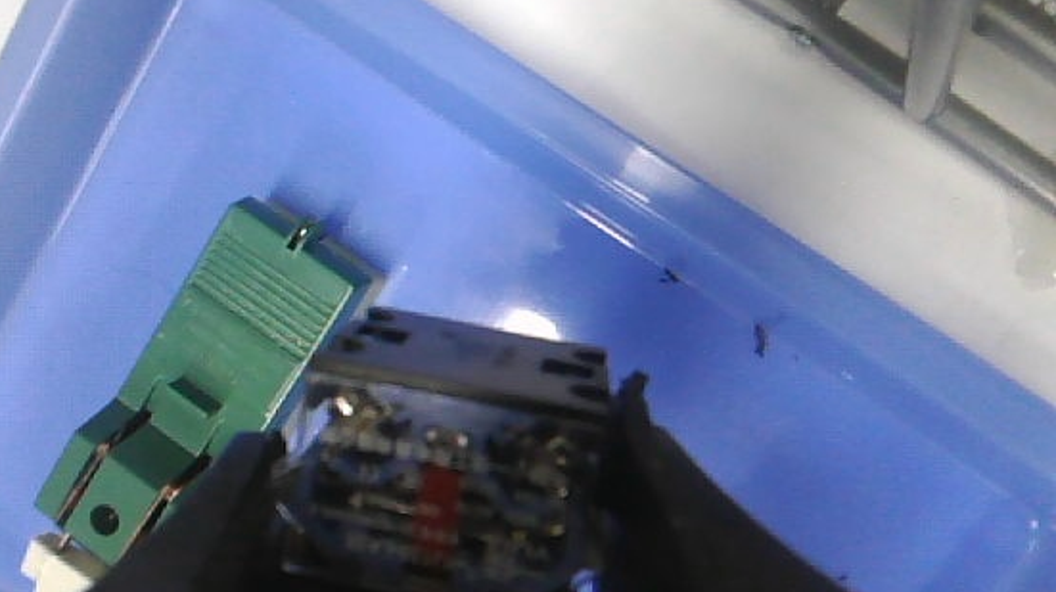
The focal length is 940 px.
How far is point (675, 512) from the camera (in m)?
0.095
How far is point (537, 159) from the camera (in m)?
0.247
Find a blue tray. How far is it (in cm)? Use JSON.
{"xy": [202, 60], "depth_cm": 28.0}
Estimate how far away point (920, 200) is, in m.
0.243
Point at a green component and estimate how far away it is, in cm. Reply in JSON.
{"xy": [271, 290], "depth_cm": 25.4}
